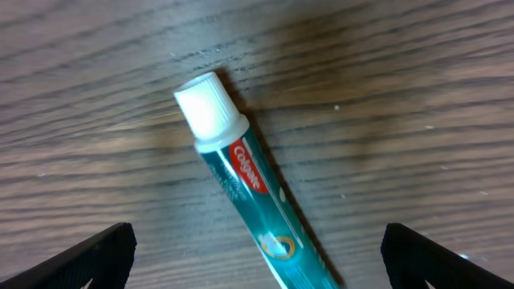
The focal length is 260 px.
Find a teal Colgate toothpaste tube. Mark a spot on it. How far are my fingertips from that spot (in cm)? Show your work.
Where the fingertips would meet: pixel (254, 239), depth ≈ 9.5 cm
Teal Colgate toothpaste tube: pixel (257, 204), depth ≈ 10.1 cm
Ahead = object depth − fingertip depth = 10.1 − 9.5 = 0.6 cm
Right of the fingertips ≈ 0.1 cm
Down from the fingertips ≈ -1.1 cm
Straight-line distance = √(ahead² + right² + down²) = √(0.6² + 0.1² + (-1.1)²) = 1.3 cm
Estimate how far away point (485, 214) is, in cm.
12.3
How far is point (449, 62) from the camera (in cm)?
9.5
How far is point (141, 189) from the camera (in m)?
0.123
